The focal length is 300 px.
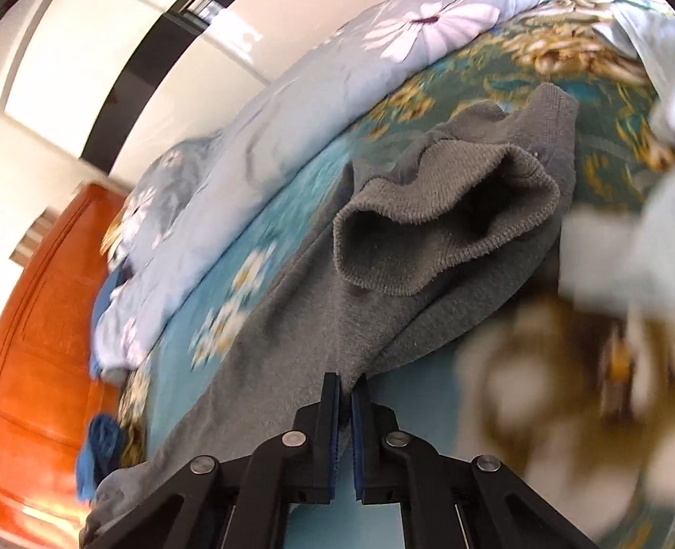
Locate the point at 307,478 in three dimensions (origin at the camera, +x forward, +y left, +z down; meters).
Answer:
(0.062, 0.008, 0.052)

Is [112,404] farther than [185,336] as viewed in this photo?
Yes

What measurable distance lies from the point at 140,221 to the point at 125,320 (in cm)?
38.4

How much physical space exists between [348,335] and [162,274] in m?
0.58

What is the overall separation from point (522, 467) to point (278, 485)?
10.0 cm

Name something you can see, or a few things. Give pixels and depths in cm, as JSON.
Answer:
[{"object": "pale floral quilt", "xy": [336, 61], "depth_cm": 39.0}]

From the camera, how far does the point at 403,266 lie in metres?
0.11

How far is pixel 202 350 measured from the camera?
37.8 cm

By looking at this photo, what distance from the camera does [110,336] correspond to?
0.66 meters

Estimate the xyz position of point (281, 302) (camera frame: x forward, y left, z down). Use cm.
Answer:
(20.7, 4.0, 2.0)

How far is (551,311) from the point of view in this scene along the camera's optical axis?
0.11 metres

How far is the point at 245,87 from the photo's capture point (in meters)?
1.35

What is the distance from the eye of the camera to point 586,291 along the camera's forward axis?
0.324 feet

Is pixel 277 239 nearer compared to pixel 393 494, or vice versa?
pixel 393 494

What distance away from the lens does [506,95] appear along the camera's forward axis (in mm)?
192

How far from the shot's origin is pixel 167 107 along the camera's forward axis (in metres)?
1.29

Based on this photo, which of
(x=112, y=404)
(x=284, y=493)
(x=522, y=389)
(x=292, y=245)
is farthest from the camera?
(x=112, y=404)

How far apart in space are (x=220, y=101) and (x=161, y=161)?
0.53 meters
